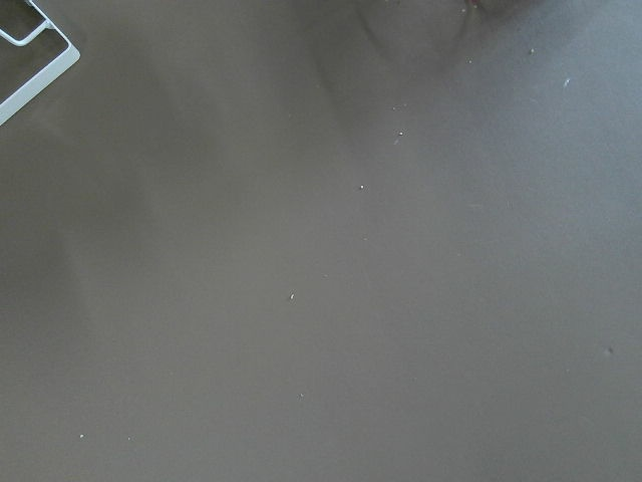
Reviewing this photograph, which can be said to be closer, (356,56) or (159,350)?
(159,350)

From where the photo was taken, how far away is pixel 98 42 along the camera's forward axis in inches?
13.02

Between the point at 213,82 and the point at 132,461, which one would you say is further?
the point at 213,82

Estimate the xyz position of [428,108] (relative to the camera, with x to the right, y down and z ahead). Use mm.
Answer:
(78, -98, 339)

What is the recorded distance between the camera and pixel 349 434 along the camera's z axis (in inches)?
12.13

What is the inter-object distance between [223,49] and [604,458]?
0.389 meters

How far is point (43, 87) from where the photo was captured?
32.4 cm

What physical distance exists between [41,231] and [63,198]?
2.6 cm

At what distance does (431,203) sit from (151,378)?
22.3cm

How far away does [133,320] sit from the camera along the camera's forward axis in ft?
1.014

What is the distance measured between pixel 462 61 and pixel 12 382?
1.248 feet

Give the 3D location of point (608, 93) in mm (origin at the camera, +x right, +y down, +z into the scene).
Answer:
(215, -112, 348)

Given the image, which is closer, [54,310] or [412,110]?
[54,310]

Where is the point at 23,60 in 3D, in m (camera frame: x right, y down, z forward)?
(-0.208, -0.128, 0.324)

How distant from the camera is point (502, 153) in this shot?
1.109 feet

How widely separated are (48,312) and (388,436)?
0.783 ft

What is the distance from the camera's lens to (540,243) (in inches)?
13.05

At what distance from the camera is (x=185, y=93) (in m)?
0.330

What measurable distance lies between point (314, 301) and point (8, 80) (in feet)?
0.857

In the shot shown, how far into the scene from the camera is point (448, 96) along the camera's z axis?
0.341m

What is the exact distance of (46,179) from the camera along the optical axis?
317 millimetres
